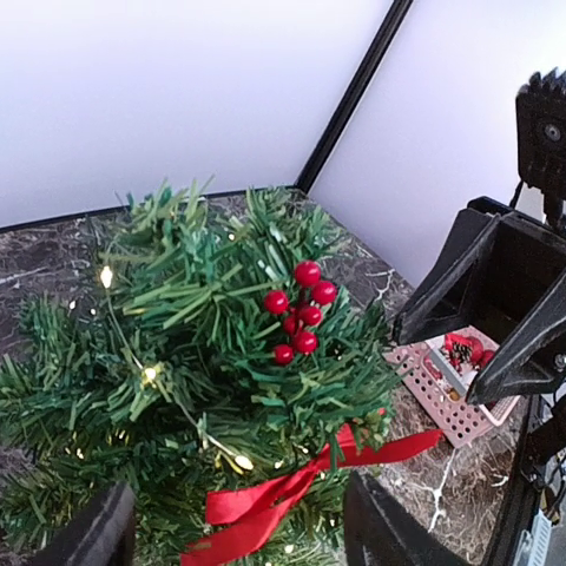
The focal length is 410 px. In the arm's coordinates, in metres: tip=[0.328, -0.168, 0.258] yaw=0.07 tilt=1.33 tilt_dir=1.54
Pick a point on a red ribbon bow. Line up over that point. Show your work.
Red ribbon bow: pixel (270, 505)
Spot straight below the gripper: (183, 544)
Offset right in the image ≈ 0.029 m
Offset up in the image ≈ 0.015 m
Image right, in the arm's axes = (cos(yaw), sin(yaw)) = (cos(0.07), sin(0.07)) = (0.998, 0.070)
Image up, in the arm's axes = (-sin(yaw), cos(yaw)) = (-0.070, 0.998)
Move = offset right × image right + offset up × image up = 0.029 × (0.998, 0.070) + 0.015 × (-0.070, 0.998) = (0.028, 0.017) m
Goal = tip + move = (0.328, -0.168) + (0.028, 0.017) = (0.356, -0.151) m
Distance to move = √(0.028² + 0.017²) = 0.033 m
Lined up before the move (within 0.02 m)? 0.033 ≥ 0.02, so no
